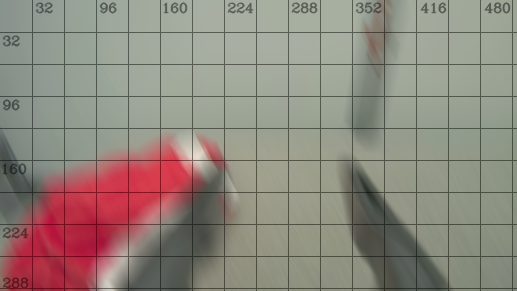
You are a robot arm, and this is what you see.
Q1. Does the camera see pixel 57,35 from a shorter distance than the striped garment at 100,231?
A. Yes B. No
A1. B.

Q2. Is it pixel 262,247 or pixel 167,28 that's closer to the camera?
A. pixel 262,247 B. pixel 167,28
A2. A.

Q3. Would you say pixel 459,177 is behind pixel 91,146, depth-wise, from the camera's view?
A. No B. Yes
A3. A.

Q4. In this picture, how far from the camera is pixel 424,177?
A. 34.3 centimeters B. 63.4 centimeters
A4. A.

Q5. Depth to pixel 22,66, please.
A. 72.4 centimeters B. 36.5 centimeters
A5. A.

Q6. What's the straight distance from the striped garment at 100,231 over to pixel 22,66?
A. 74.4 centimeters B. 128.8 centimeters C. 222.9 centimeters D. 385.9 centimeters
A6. A.

